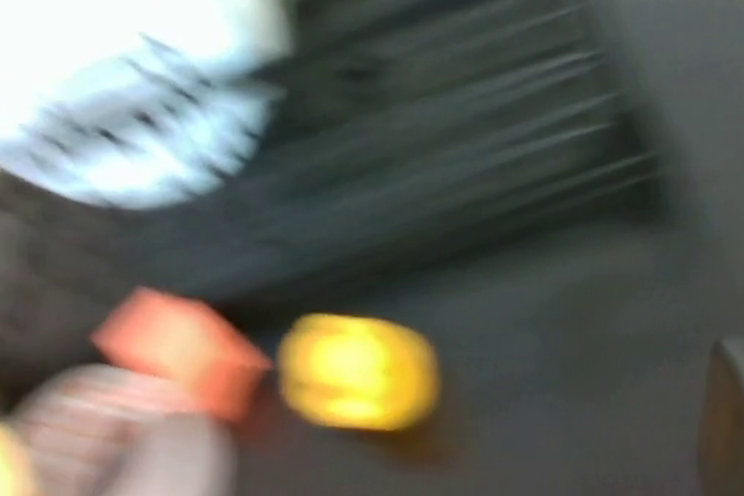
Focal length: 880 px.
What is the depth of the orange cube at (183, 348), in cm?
43.5
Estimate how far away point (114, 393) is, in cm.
46.3
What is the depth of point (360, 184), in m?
0.488
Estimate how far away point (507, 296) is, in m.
0.408
